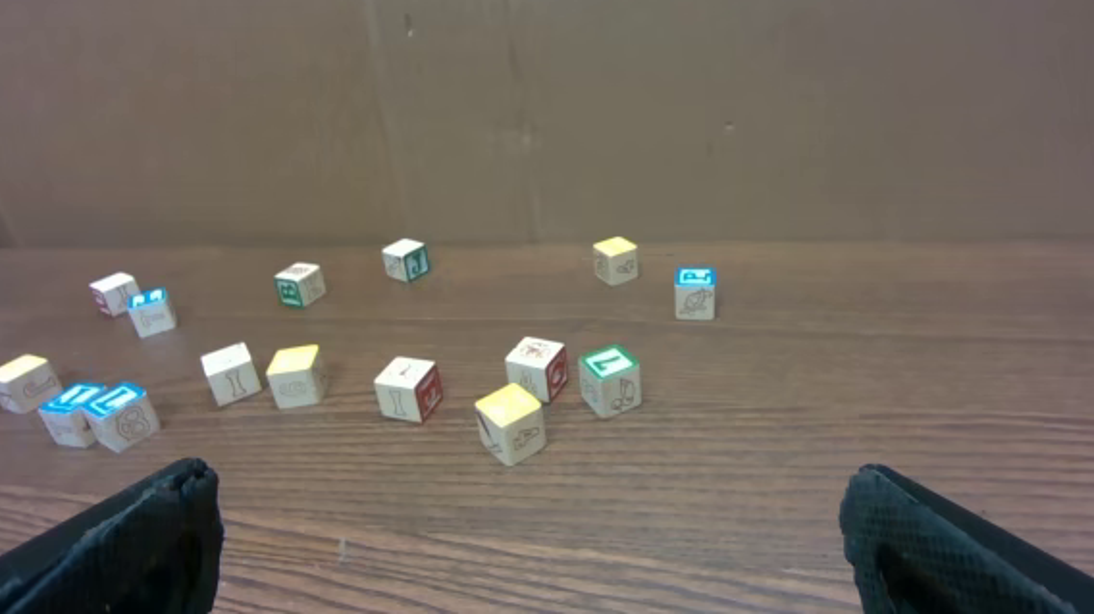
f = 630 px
> If the pale cube at pixel (407, 382) drifted to the left in the image and the blue-faced cube at pixel (694, 278) didn't move, would the two get closer horizontally?
1) no 2) yes
1) no
> With only leftward moves allowed in the camera's view, which of the blue-faced cube at pixel (694, 278) or the pale cube at pixel (407, 382) should be moved to close the gap between them?
1) the pale cube 2) the blue-faced cube
2) the blue-faced cube
